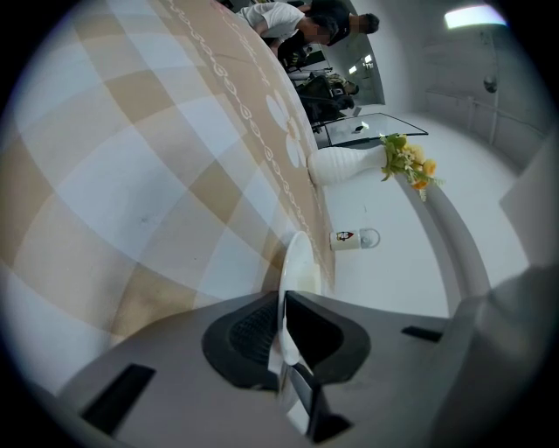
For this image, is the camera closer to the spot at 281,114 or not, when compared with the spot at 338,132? Yes
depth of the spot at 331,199 Around 1.027 metres.
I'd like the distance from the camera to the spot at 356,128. Somewhere near 1.031 metres.
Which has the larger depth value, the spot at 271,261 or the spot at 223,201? The spot at 271,261 is farther.
